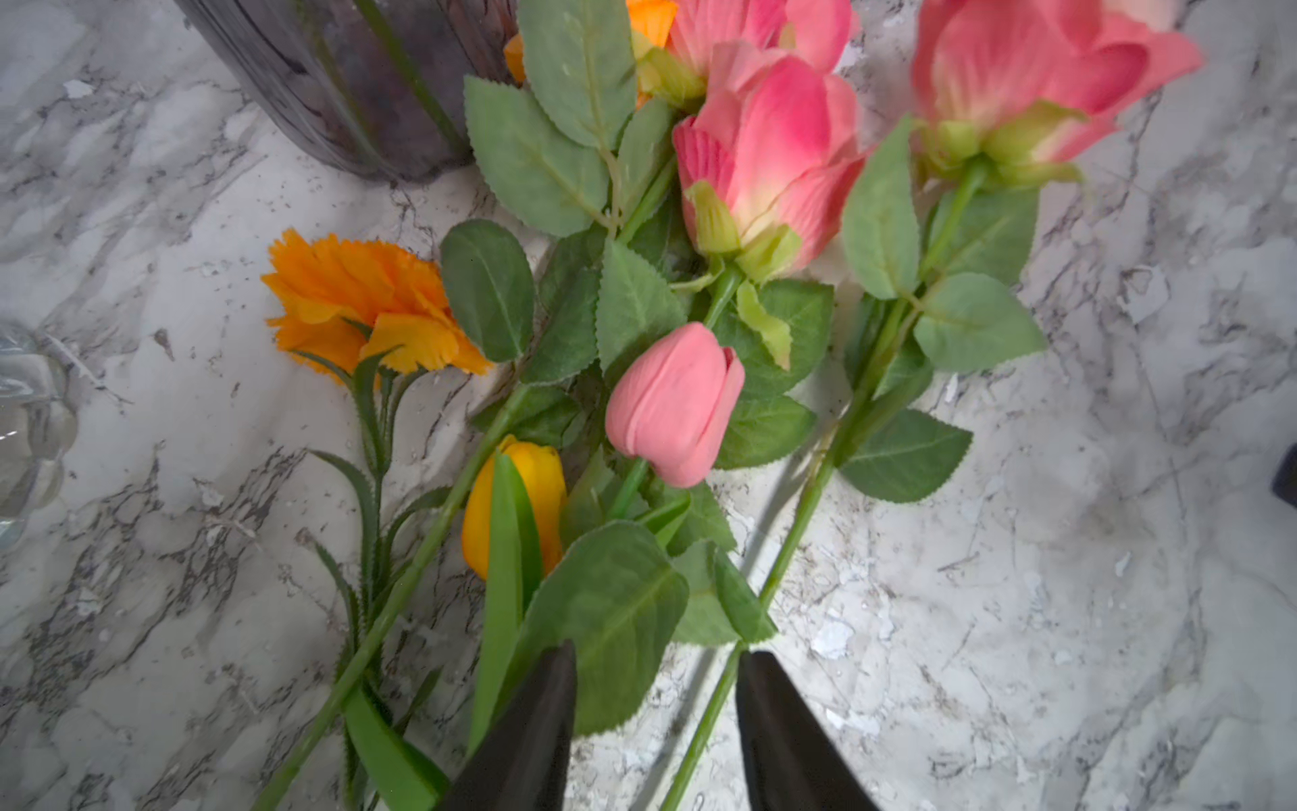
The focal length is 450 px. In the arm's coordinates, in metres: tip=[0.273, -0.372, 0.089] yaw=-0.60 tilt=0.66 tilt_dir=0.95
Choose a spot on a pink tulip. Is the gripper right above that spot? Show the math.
Pink tulip: pixel (673, 401)
Spot straight below the gripper: (654, 652)
Error right in the picture: about 0.005 m
Error up in the picture: about 0.059 m
Picture right, in the arm's axes = (cos(yaw), sin(yaw)) = (cos(-0.60), sin(-0.60)) = (0.825, -0.565)
Picture up, in the arm's axes = (-sin(yaw), cos(yaw)) = (0.565, 0.825)
Move = error right * picture right + error up * picture up = 0.005 * (0.825, -0.565) + 0.059 * (0.565, 0.825) = (0.037, 0.046) m
Target = tip + move = (0.273, -0.372) + (0.037, 0.046) = (0.310, -0.326) m
Length of the move = sqrt(0.037^2 + 0.046^2) = 0.059 m
Lined up (within 0.02 m)? 0.059 >= 0.02, so no
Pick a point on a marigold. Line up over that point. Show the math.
Marigold: pixel (344, 285)
Spot straight below the gripper: (654, 652)
Error right in the picture: about -0.096 m
Error up in the picture: about 0.096 m
Picture right, in the arm's axes = (cos(yaw), sin(yaw)) = (cos(-0.60), sin(-0.60)) = (0.825, -0.565)
Picture up, in the arm's axes = (-sin(yaw), cos(yaw)) = (0.565, 0.825)
Move = error right * picture right + error up * picture up = -0.096 * (0.825, -0.565) + 0.096 * (0.565, 0.825) = (-0.025, 0.133) m
Target = tip + move = (0.273, -0.372) + (-0.025, 0.133) = (0.248, -0.239) m
Length of the move = sqrt((-0.025)^2 + 0.133^2) = 0.135 m
Already lined up (within 0.02 m)? 0.135 >= 0.02, so no
